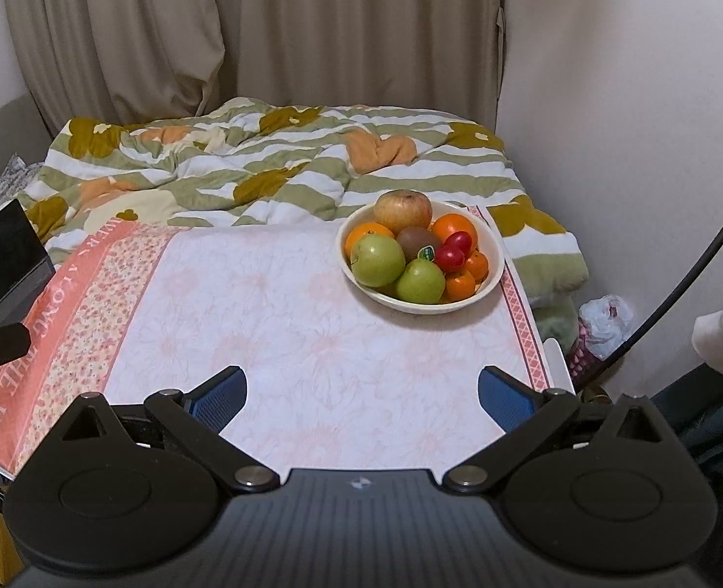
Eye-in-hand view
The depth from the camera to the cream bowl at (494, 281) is 39cm.
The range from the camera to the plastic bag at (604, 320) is 72cm.
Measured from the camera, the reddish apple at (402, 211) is 43cm away.
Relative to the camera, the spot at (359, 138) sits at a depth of 100cm.
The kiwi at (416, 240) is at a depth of 39cm.
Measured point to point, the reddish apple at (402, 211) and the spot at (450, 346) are 17cm apart.
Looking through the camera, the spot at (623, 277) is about 71cm away.
